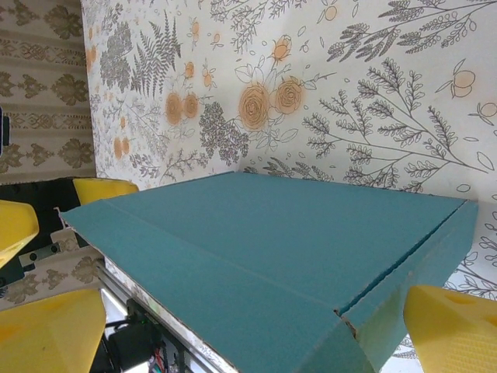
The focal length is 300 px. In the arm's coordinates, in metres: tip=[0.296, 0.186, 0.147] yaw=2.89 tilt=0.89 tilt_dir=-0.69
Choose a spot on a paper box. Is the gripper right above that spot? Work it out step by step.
Paper box: pixel (272, 241)
Where the gripper would land: (254, 301)
Offset right in the picture ≈ -0.022 m, ignoring height (the point only appears right of the landing spot because of the viewpoint)
Offset up in the picture ≈ 0.009 m
Picture right, in the arm's axes = (cos(yaw), sin(yaw)) = (cos(2.89), sin(2.89)) = (-0.969, 0.249)
Picture up, in the arm's axes = (-sin(yaw), cos(yaw)) = (-0.249, -0.969)
Move = offset right × picture right + offset up × picture up = -0.022 × (-0.969, 0.249) + 0.009 × (-0.249, -0.969) = (0.019, -0.014) m
Goal = tip + move = (0.296, 0.186) + (0.019, -0.014) = (0.315, 0.172) m
Distance to move = √(0.019² + (-0.014)²) = 0.024 m
Lined up (within 0.02 m)? 0.024 ≥ 0.02, so no
